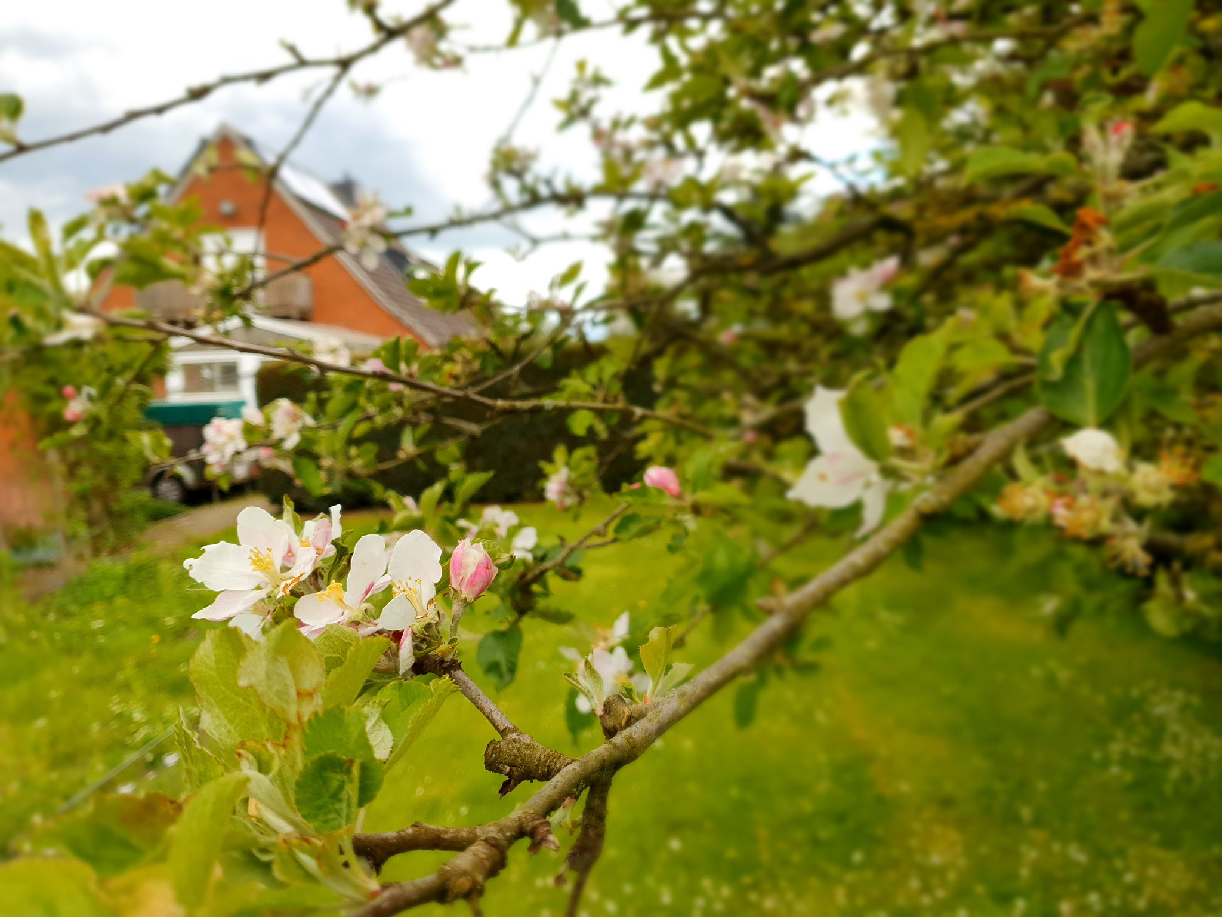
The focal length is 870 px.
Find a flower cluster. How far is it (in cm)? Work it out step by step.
Pixel: (318, 590)
Edge pixels: (184, 565), (484, 590)
Size in the image = √((484 - 184)² + (590 - 565)²) = 301 px
Actual size ≈ 9.3 cm
Distance = focal length · actual size / size in the image = 870 · 9.3 / 301 = 26.9 cm
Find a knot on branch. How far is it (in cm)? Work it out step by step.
Pixel: (523, 759)
Edge pixels: (484, 757), (571, 763)
Size in the image = √((571 - 484)² + (763 - 757)²) = 87 px
Actual size ≈ 2.4 cm
Distance = focal length · actual size / size in the image = 870 · 2.4 / 87 = 24.0 cm
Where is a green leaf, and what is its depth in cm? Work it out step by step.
Pixel: (201, 836)
Edge pixels: (179, 902), (231, 772)
Size in the image = √((231 - 179)² + (902 - 772)²) = 140 px
Actual size ≈ 3.2 cm
Distance = focal length · actual size / size in the image = 870 · 3.2 / 140 = 19.9 cm
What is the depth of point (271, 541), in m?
0.269
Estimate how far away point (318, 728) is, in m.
0.229
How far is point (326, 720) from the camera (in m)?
0.227
